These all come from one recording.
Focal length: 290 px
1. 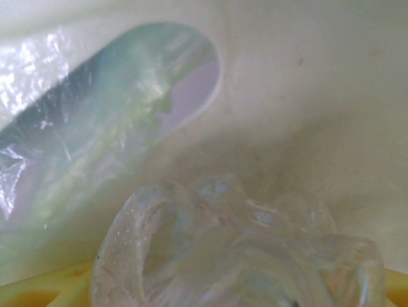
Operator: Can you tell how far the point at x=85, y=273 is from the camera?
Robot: 75 mm
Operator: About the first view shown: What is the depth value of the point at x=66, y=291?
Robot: 67 mm
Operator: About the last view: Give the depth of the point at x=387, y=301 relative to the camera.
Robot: 62 mm
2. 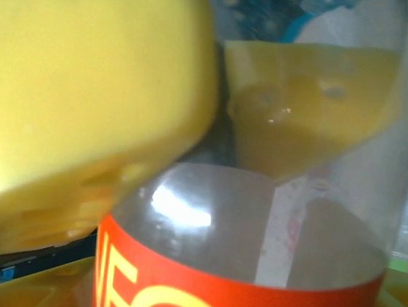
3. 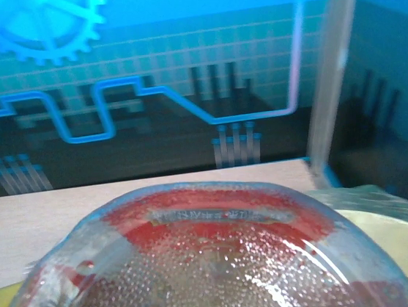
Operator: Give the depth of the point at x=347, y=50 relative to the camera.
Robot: 606 mm
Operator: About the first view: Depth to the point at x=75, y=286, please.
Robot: 69 mm
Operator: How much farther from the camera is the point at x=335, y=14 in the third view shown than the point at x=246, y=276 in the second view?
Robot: 539 mm
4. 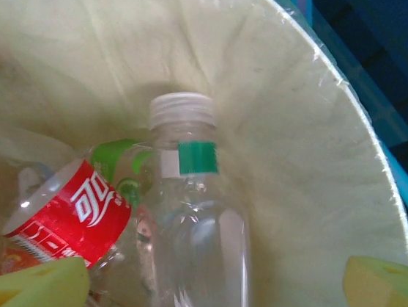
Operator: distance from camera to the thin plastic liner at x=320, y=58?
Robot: 115 mm
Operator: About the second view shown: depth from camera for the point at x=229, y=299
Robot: 50 mm
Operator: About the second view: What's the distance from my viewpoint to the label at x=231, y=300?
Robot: 50 mm
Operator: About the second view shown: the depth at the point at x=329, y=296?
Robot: 51 mm
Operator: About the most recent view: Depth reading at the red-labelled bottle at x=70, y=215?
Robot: 158 mm
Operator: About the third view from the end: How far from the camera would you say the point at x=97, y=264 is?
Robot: 65 mm
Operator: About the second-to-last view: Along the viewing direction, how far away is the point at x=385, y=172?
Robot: 522 mm
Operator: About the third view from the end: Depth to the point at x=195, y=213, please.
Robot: 53 mm
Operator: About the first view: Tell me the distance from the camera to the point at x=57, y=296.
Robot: 66 mm
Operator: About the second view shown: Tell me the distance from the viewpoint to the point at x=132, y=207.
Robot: 55 mm
